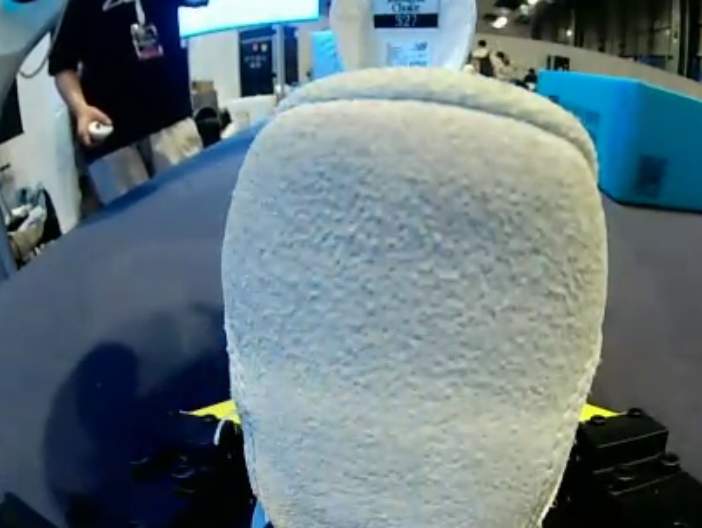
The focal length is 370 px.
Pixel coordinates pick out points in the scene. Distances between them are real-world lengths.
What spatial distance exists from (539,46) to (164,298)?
7.121 m

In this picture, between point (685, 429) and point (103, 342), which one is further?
point (103, 342)

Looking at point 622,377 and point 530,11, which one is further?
point 530,11

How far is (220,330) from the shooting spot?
0.634 feet

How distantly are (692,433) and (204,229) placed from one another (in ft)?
1.225

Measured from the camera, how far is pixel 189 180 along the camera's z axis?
0.469 metres

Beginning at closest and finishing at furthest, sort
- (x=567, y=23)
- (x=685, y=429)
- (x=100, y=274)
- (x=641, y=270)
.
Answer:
(x=685, y=429)
(x=641, y=270)
(x=100, y=274)
(x=567, y=23)

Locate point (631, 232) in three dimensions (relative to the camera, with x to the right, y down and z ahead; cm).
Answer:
(25.4, -2.9, 26.3)

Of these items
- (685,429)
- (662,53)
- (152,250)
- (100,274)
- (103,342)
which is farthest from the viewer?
(662,53)

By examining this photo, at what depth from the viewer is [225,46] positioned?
141.11 inches

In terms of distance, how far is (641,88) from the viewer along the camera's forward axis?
0.839 feet

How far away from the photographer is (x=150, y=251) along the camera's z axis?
0.934 feet

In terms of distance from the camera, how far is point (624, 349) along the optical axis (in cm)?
15.0

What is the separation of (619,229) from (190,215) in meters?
0.420

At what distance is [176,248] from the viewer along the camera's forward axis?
28.8cm

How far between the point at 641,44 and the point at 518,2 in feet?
8.106

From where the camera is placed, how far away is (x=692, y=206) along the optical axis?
0.298m

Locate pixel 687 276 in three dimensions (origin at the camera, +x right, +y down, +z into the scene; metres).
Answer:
(0.258, 0.011, 0.196)

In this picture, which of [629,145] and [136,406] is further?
[629,145]

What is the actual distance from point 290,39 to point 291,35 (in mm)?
49

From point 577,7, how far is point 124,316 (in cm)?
796.0

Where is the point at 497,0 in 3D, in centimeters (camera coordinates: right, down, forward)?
(253.6, -497.3, 517.4)

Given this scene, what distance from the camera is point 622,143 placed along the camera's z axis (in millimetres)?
304
